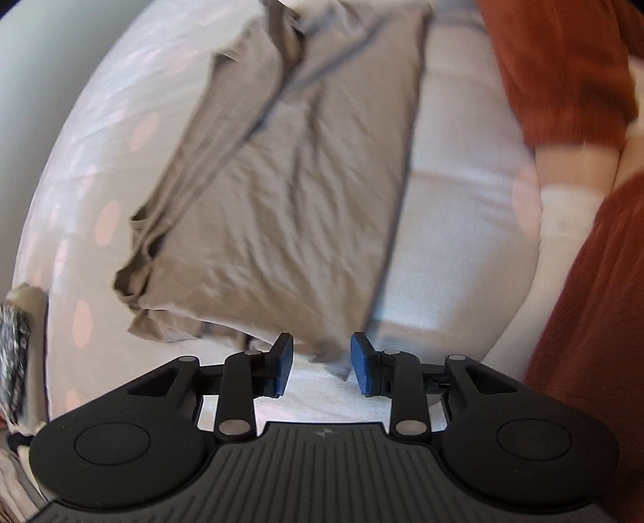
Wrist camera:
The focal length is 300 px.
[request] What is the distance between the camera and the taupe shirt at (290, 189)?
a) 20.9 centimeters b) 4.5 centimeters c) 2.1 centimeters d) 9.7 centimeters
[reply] a
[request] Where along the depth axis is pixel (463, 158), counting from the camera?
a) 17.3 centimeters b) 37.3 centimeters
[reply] a
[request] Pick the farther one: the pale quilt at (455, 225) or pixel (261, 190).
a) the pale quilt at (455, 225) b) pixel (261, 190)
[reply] b
